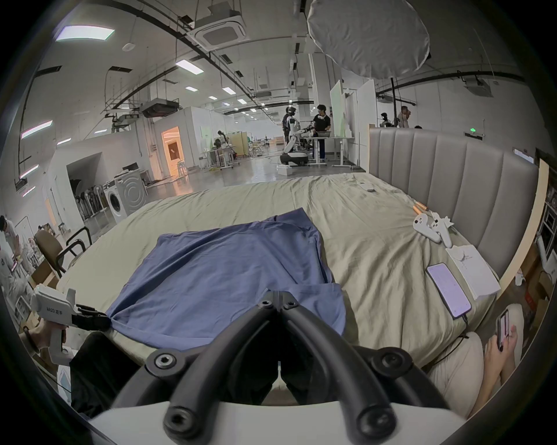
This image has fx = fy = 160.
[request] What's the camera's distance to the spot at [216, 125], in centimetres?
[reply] 641.0 centimetres or so.
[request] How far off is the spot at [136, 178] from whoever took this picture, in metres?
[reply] About 2.045 metres.
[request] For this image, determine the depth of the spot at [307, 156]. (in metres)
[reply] Maybe 3.883 metres.
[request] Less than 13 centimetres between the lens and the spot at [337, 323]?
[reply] Nope.
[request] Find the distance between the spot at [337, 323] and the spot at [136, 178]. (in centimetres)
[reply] Roughly 323.1 centimetres.
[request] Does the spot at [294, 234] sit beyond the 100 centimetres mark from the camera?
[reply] Nope.
